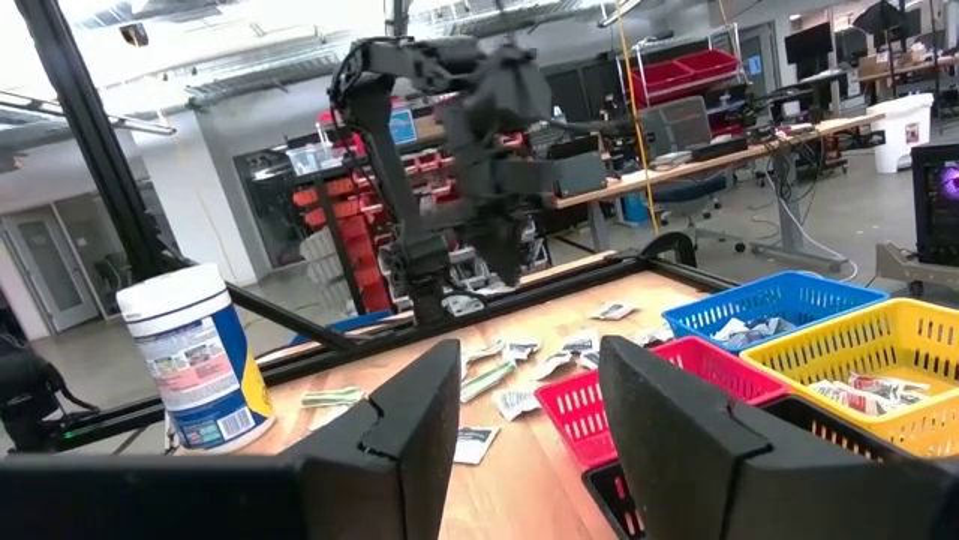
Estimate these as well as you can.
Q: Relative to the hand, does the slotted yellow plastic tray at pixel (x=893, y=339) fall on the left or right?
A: right
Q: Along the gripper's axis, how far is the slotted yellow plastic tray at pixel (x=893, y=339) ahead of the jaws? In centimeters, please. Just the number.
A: 25.1
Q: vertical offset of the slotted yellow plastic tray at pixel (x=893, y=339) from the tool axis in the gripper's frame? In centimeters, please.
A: 13.2 down
